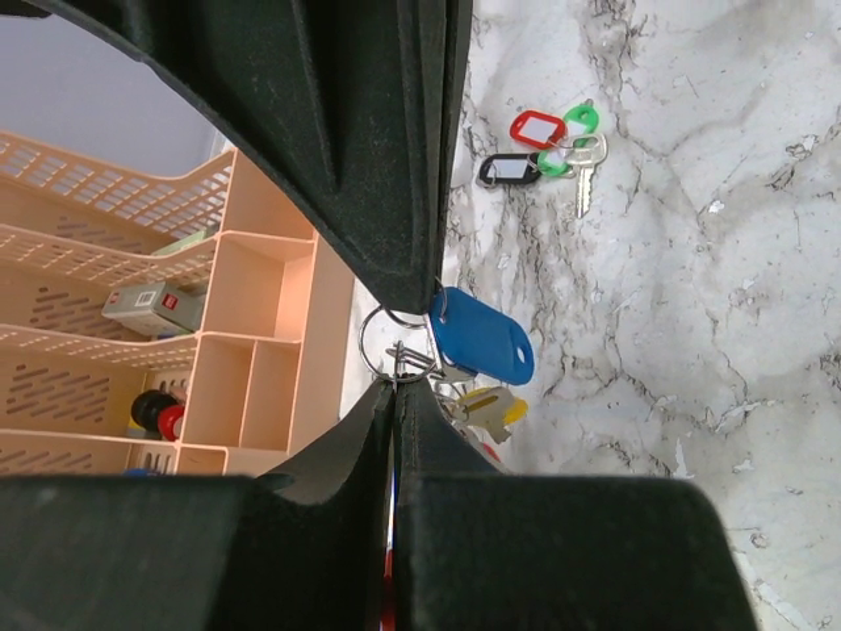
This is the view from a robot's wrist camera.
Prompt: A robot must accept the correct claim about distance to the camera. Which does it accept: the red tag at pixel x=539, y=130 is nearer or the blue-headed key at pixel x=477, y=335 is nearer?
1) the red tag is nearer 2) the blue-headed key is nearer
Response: 2) the blue-headed key is nearer

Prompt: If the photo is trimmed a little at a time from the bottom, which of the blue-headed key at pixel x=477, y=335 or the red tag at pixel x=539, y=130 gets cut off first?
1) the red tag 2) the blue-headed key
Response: 2) the blue-headed key

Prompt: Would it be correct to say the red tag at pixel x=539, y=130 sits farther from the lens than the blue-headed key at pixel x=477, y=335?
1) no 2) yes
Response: 2) yes

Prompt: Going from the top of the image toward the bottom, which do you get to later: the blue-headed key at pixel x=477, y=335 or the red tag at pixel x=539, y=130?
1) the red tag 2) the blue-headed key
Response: 2) the blue-headed key

